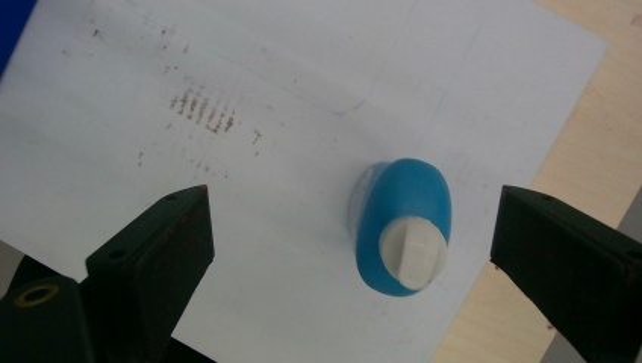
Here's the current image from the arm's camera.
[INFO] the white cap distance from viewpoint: 15.6 cm
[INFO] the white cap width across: 3.3 cm
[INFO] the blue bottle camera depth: 18.4 cm
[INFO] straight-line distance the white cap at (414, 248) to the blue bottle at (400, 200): 3.5 cm
